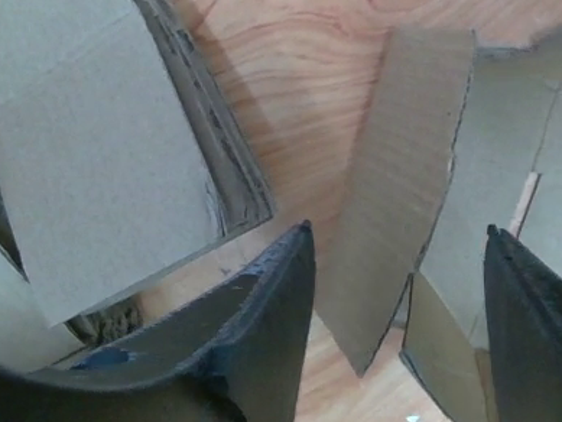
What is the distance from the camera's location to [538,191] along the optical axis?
0.18 metres

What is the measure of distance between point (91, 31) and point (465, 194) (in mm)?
113

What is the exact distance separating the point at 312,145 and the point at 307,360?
69mm

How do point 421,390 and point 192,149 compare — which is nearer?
point 192,149

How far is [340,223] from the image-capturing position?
0.19 m

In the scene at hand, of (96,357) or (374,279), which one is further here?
(374,279)

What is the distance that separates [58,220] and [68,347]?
35 millimetres

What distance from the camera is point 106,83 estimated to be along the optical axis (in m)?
0.16

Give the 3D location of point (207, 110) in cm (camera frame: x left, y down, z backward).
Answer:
(1.8, -2.6, -16.3)

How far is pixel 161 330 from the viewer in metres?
0.09

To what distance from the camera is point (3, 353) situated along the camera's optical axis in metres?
0.18

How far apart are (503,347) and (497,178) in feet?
0.27

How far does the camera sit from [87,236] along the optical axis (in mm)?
164

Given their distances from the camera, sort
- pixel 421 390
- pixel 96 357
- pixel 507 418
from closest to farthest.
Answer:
pixel 96 357 < pixel 507 418 < pixel 421 390

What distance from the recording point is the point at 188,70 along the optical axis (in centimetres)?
16.5

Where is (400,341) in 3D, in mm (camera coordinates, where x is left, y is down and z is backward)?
(-39, 42, -200)

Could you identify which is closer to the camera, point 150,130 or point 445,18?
point 150,130

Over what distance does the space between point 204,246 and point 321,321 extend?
0.215ft

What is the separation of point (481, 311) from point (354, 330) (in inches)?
1.80

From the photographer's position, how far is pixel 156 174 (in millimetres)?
155

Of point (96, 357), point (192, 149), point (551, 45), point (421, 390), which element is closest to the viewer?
point (96, 357)

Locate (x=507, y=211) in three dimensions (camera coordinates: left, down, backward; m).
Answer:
(-0.071, 0.001, -0.187)

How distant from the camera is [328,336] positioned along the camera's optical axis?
203 millimetres
